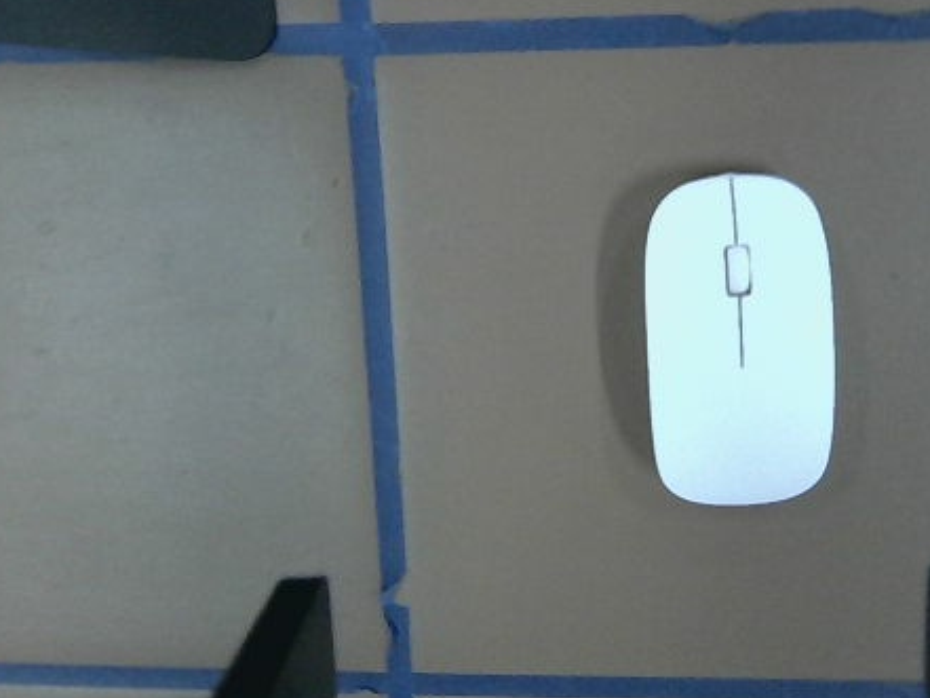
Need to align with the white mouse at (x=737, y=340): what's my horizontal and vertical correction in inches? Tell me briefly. The offset is 1.8 in to the right and 0.5 in up.
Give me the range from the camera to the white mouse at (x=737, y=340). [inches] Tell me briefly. Approximately 12.2 in.
